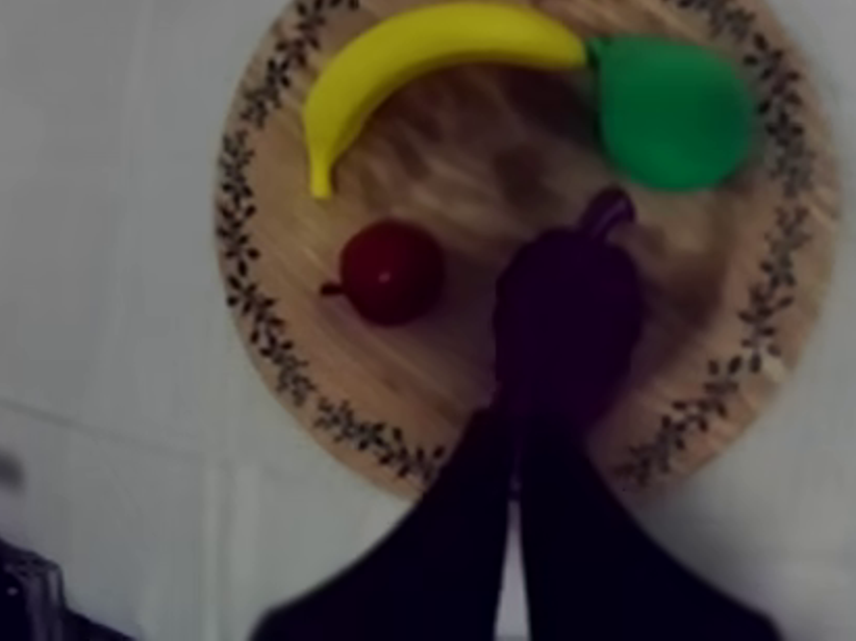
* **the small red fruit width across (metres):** 0.05
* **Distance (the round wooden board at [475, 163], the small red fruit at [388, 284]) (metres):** 0.08
